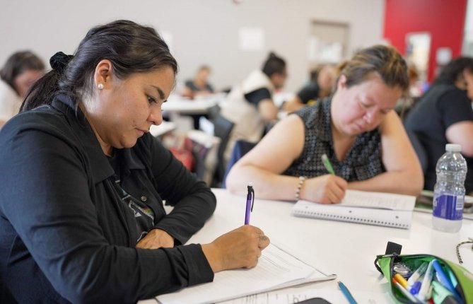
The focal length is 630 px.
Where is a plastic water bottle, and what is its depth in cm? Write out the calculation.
Location: (450, 190)
Edges: (446, 231), (453, 144)
Span in pixels = √((453 - 446)² + (231 - 144)²) = 87 px
Physical span ≈ 18.8 cm
Depth = focal length · physical span / span in pixels = 630 · 18.8 / 87 = 136.1 cm
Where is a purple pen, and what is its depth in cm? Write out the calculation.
Location: (249, 203)
Edges: (247, 224), (251, 183)
Span in pixels = √((251 - 247)² + (224 - 183)²) = 41 px
Physical span ≈ 7.9 cm
Depth = focal length · physical span / span in pixels = 630 · 7.9 / 41 = 121.4 cm
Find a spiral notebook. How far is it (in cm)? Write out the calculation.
Location: (363, 208)
Edges: (292, 208), (412, 210)
Span in pixels = √((412 - 292)² + (210 - 208)²) = 120 px
Physical span ≈ 26.8 cm
Depth = focal length · physical span / span in pixels = 630 · 26.8 / 120 = 140.7 cm
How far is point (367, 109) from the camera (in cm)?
158.7
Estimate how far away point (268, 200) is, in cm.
152.8
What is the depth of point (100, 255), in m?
1.024
